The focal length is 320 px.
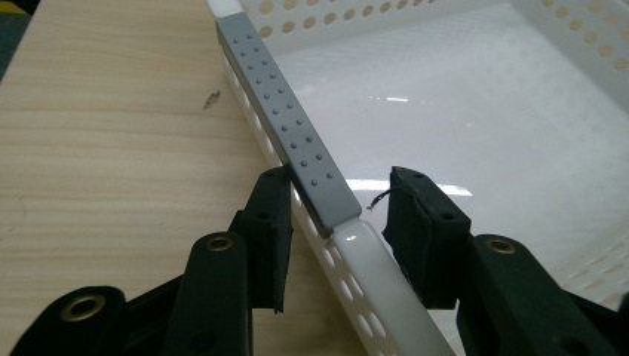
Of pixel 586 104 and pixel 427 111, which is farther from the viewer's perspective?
pixel 586 104

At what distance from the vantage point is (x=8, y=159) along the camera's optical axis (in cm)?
16.7

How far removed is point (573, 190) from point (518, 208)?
4.2cm

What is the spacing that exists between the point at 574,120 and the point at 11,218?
34.2 cm

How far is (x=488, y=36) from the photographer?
25.2 cm

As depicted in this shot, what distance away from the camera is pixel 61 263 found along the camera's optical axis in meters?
0.148

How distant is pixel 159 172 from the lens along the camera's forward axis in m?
0.175

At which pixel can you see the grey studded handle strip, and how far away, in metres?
(287,126), 0.098 metres

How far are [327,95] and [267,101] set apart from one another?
0.368 ft

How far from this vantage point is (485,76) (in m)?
0.232

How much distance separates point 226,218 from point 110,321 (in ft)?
0.383

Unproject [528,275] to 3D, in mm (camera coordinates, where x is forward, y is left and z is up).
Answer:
(62, -41, -19)

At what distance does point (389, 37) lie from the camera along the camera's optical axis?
0.236 metres

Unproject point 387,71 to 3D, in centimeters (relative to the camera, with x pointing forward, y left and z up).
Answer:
(22.4, -5.1, 7.4)

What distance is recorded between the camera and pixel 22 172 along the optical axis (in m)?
0.165

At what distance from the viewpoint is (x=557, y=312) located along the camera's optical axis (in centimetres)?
5.3

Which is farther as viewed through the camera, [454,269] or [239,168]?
[239,168]

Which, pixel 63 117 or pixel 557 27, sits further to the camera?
pixel 557 27
